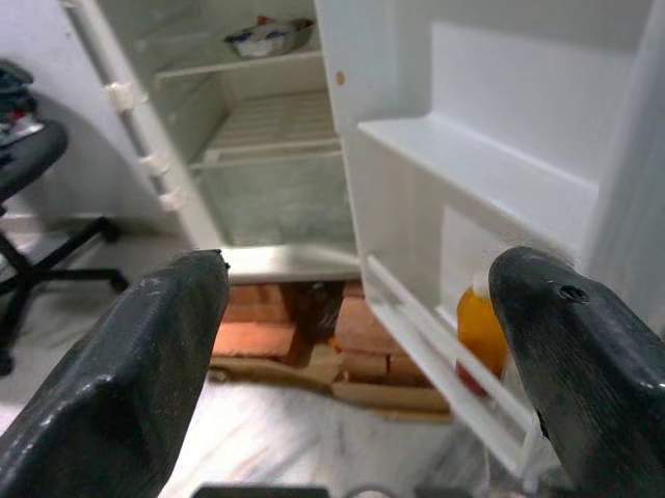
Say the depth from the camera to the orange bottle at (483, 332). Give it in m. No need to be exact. 0.47 m
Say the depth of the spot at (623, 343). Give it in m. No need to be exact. 0.06 m
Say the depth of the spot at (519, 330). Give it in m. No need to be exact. 0.09 m
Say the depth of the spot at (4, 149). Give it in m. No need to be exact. 1.06 m
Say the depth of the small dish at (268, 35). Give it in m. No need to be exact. 0.67 m
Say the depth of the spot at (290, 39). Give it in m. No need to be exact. 0.66 m
